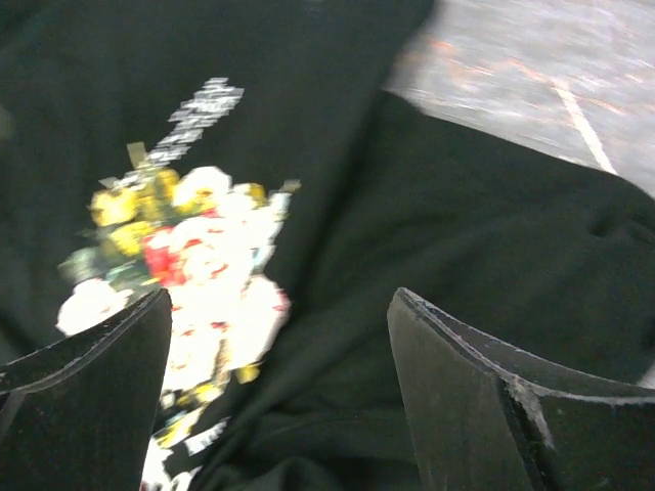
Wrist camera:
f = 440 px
- Guess how far the spot at pixel (497,148) is from the lens. (Unit: millimetres) Digits only.
= 281
- From where this photo was taken, how far away is the spot at pixel (233,340) in millimetres? Digits only.
= 277
- whats closer to the camera the spot at pixel (9,378) or the spot at pixel (162,471)
= spot at pixel (9,378)
- Let me know the depth of the spot at pixel (63,134). (Unit: millimetres) Digits only.
= 342
- Depth order question: does the spot at pixel (211,91) come after the spot at pixel (513,436) going away from the camera? Yes or no?
= yes
